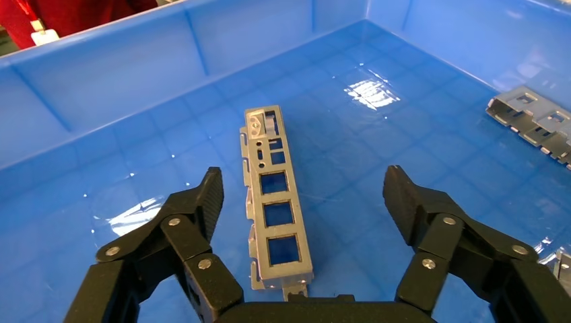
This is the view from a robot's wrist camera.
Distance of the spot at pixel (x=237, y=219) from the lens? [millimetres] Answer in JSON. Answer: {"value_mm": 192}
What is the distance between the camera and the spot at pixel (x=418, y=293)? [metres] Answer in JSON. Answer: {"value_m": 0.076}
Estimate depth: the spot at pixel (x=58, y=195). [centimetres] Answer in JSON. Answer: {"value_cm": 21.3}
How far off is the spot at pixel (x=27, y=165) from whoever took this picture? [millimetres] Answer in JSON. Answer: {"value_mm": 231}
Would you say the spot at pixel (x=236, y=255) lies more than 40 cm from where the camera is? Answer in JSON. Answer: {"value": false}
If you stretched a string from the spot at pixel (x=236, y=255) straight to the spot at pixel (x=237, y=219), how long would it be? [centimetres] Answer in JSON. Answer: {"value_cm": 2.4}
